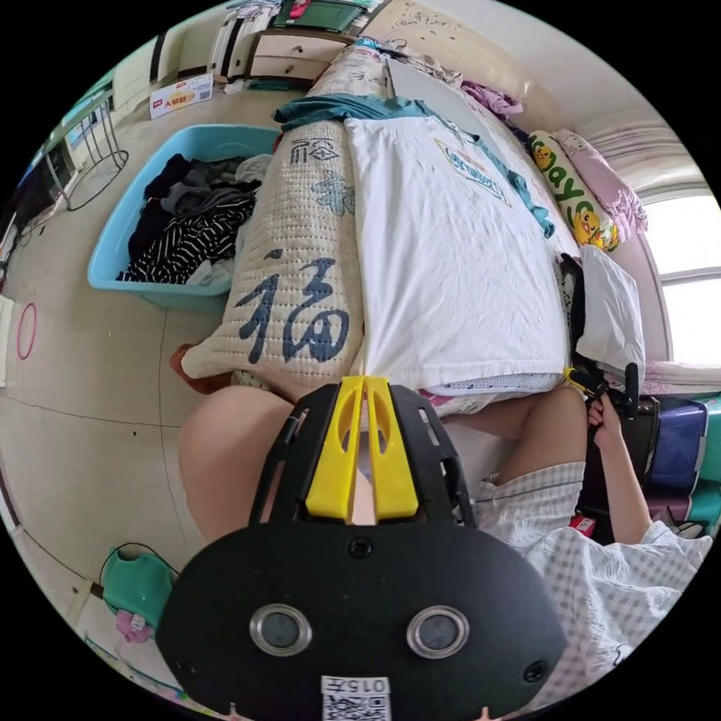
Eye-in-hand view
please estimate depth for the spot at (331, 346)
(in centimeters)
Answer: Approx. 19 centimeters.
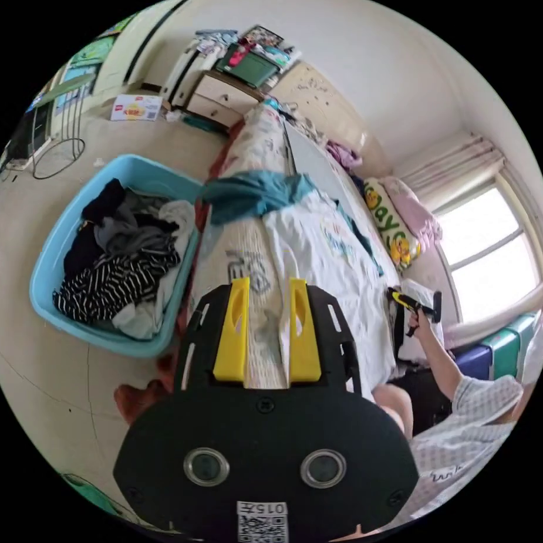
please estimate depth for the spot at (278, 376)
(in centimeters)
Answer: Approx. 18 centimeters.
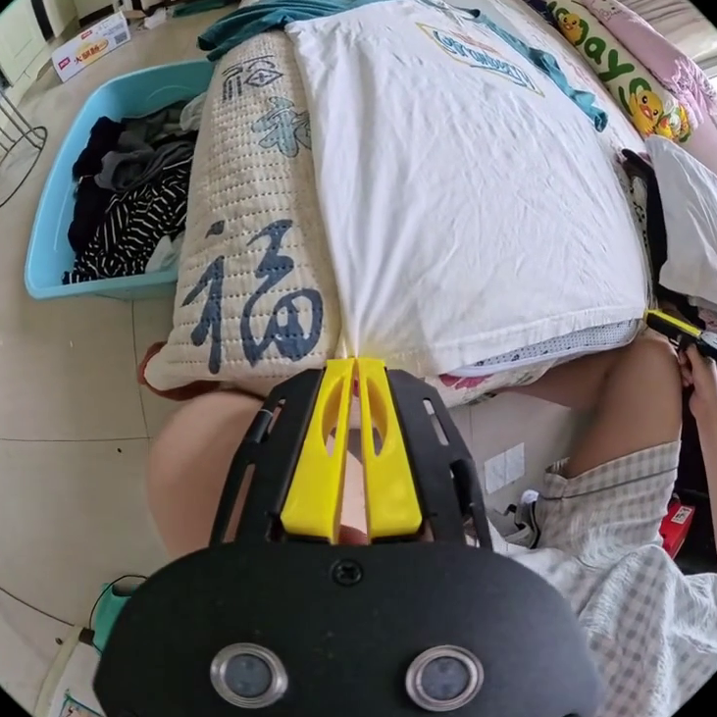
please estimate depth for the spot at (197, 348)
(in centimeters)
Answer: Approx. 17 centimeters.
